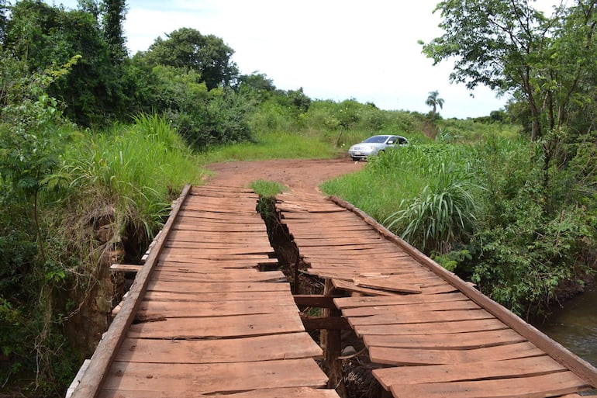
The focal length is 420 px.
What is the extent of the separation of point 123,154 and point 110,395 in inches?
205

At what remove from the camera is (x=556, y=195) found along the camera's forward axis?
25.2 feet

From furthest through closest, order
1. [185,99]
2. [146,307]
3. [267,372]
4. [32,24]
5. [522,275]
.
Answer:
[185,99]
[32,24]
[522,275]
[146,307]
[267,372]

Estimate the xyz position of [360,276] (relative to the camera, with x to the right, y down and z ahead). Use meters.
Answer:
(0.68, 0.86, 4.68)

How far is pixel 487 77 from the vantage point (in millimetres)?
10227

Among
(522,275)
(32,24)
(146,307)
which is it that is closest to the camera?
(146,307)

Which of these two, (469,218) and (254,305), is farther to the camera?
(469,218)

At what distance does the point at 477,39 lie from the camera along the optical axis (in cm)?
954

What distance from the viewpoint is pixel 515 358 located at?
3.08m

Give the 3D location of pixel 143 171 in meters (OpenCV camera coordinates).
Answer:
(-2.57, -0.45, 6.98)

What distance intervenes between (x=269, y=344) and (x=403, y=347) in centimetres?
101

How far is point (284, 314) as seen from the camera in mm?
3555

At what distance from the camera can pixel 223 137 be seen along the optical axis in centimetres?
1677

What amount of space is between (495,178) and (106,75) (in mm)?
11071

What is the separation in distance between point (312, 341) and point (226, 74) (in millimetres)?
28492

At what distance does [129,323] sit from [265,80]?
31634mm

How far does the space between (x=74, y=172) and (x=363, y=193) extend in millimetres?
5598

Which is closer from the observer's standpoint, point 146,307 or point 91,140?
point 146,307

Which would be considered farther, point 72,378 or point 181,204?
point 181,204

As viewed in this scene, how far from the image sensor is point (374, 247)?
584 cm

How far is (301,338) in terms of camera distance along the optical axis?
315 centimetres

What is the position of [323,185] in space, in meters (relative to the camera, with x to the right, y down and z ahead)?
(0.63, -0.33, 10.57)

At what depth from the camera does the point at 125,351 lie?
2885mm
